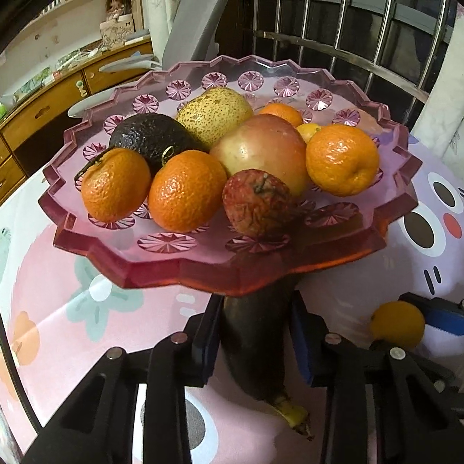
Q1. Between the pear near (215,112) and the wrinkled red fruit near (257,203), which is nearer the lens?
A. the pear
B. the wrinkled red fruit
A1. B.

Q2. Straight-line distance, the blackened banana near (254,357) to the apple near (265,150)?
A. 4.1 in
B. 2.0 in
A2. A.

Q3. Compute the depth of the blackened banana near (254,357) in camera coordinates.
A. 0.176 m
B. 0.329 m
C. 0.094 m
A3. C.

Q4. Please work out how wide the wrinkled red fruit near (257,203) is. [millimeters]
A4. 30 mm

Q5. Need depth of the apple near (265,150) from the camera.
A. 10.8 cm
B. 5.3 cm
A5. A.

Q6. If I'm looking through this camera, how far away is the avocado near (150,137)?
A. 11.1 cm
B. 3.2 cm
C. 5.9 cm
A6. A.

